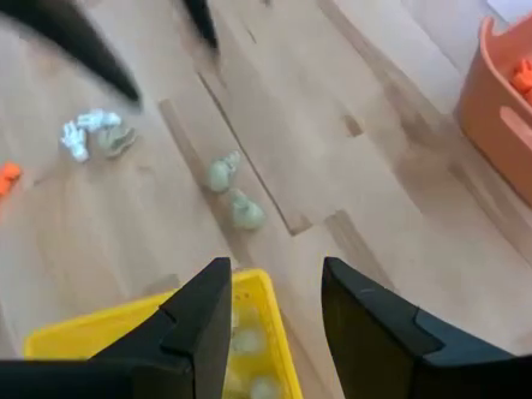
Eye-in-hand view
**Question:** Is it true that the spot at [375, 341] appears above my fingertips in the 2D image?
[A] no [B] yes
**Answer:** A

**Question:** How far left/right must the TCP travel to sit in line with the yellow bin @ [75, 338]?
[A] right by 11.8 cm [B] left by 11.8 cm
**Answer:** B

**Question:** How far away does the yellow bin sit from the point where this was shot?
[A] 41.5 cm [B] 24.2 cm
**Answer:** B

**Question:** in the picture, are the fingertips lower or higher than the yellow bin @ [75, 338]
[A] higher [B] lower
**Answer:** A

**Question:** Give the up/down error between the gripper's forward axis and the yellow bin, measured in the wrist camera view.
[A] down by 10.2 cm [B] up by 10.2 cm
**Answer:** A

